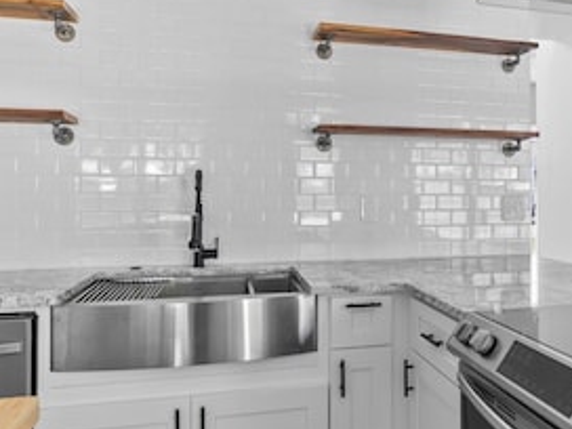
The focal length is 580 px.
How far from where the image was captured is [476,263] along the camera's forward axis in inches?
100.0

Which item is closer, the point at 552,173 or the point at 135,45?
the point at 135,45

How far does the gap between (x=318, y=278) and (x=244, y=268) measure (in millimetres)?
457

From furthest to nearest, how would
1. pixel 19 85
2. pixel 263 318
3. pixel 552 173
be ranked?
pixel 552 173 > pixel 19 85 > pixel 263 318

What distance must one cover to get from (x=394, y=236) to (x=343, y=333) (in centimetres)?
85

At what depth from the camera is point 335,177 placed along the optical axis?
2718 millimetres

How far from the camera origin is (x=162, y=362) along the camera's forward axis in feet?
6.27

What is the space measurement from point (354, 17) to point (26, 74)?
4.74 ft

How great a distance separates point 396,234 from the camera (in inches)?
109

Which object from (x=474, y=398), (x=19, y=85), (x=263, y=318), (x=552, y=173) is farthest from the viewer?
(x=552, y=173)

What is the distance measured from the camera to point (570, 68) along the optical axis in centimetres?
433

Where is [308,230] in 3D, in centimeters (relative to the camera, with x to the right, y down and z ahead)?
(12, 7, 270)

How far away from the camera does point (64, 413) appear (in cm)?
193

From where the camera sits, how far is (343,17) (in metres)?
2.72

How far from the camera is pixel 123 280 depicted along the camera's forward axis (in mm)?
2450

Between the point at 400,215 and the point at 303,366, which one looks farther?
the point at 400,215

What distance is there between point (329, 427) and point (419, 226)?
1.11 m

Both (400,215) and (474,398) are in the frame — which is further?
(400,215)

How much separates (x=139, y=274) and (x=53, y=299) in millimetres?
559

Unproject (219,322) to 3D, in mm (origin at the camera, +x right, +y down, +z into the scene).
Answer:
(-195, 340, 1926)

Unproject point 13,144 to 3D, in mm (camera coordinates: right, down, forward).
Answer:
(-1089, -297, 2558)

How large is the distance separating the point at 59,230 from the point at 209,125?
0.75m

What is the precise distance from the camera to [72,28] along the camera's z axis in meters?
2.55
